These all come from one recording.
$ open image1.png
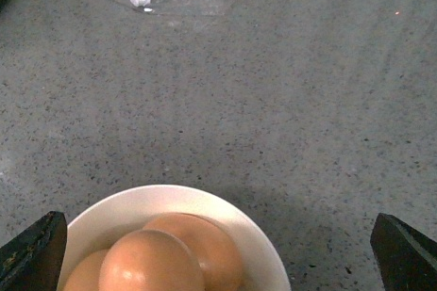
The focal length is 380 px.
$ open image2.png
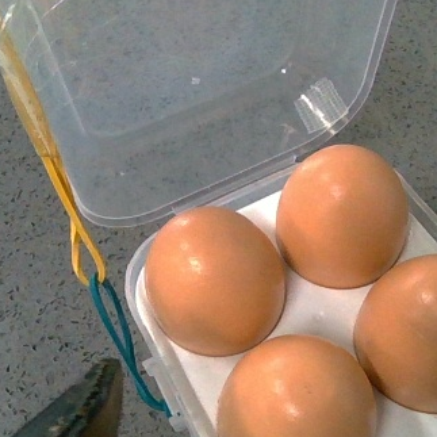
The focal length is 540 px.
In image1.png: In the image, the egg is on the left.
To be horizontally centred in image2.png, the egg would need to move left.
